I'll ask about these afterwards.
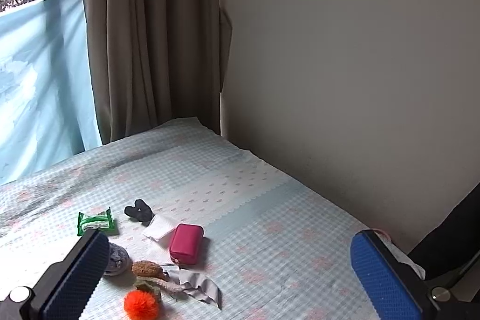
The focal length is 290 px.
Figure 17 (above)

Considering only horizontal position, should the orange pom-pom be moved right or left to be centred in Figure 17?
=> right
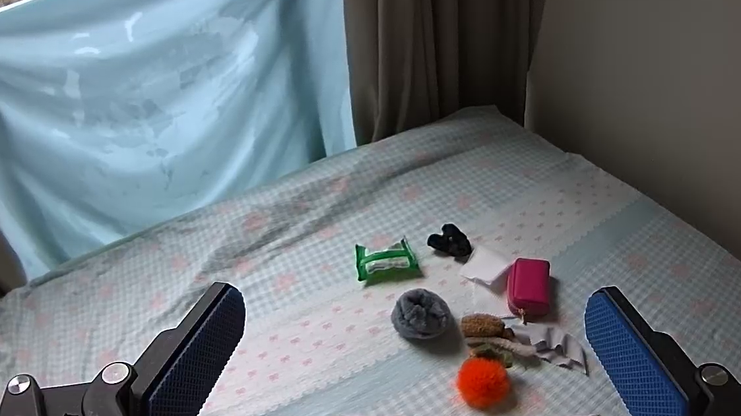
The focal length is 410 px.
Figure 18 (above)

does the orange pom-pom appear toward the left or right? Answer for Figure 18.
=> right
